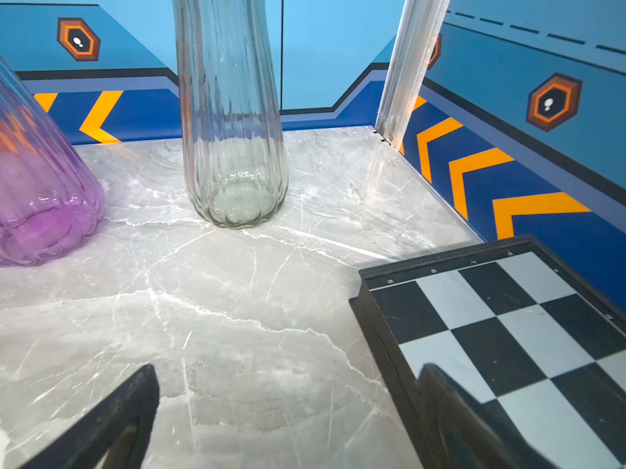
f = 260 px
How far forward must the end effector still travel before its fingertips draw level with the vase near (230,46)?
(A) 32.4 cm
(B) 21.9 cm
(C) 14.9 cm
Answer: C
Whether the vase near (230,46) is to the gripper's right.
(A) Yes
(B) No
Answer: B
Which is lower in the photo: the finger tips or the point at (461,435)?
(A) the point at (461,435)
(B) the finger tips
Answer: A
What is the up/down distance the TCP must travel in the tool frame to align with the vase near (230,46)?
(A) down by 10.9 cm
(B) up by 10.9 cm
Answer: B
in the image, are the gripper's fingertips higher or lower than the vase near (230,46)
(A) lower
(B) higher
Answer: A
